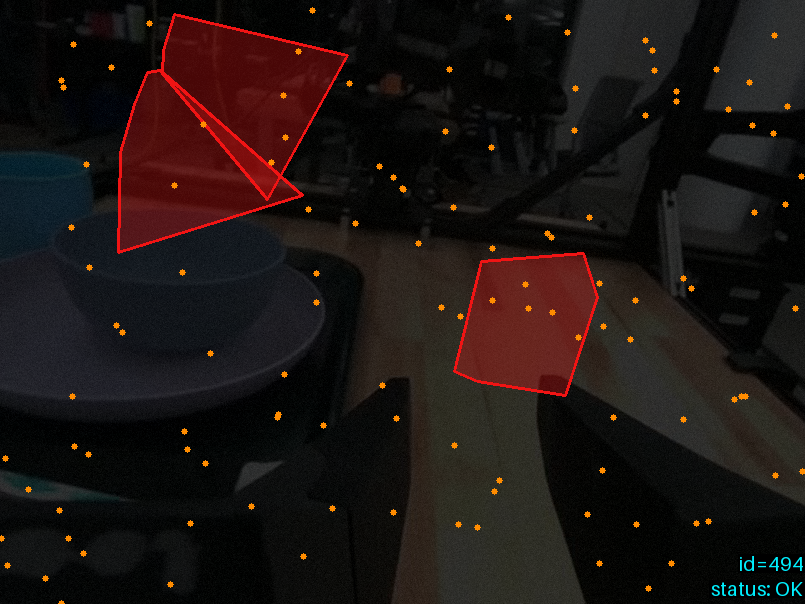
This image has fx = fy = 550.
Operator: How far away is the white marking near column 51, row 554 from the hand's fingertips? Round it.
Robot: 0.08m
